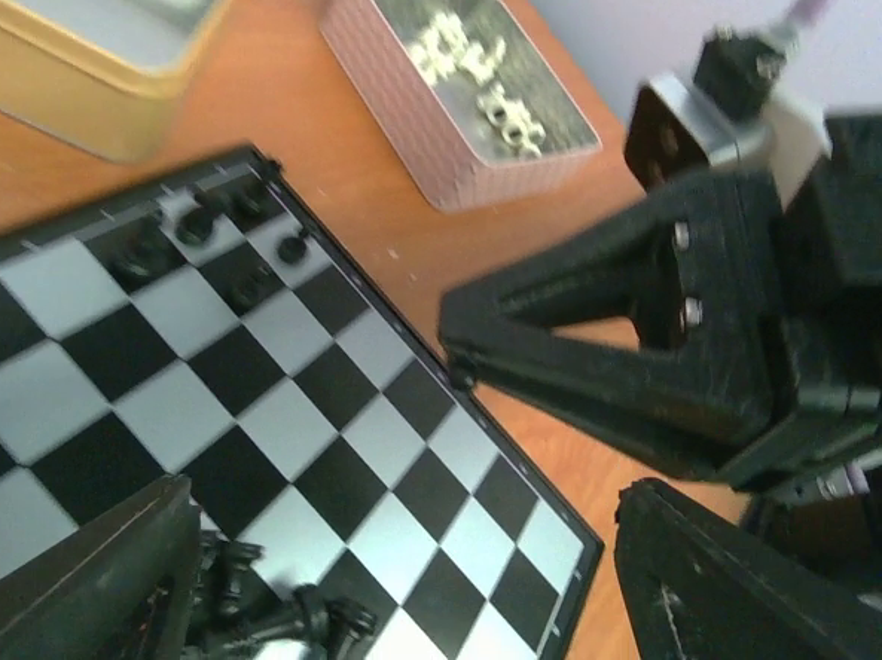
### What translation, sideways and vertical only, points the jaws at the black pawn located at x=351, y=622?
0.019 m left and 0.108 m down

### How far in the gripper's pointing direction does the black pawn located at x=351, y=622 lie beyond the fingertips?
0.061 m

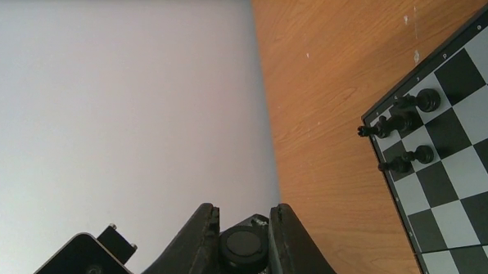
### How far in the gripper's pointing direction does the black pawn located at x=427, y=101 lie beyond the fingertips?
0.157 m

